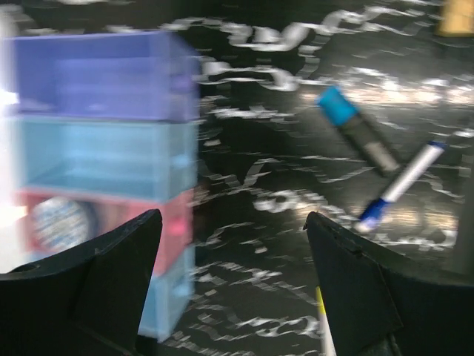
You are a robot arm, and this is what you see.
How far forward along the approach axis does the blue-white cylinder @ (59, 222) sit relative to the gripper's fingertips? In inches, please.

3.0 inches

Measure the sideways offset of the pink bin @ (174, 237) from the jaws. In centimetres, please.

6.6 centimetres left

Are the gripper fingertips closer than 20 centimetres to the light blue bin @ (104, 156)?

no

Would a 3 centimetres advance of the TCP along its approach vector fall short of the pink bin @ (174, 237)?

yes

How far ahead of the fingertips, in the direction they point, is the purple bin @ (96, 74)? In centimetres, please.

22.5 centimetres

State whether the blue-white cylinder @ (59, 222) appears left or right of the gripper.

left

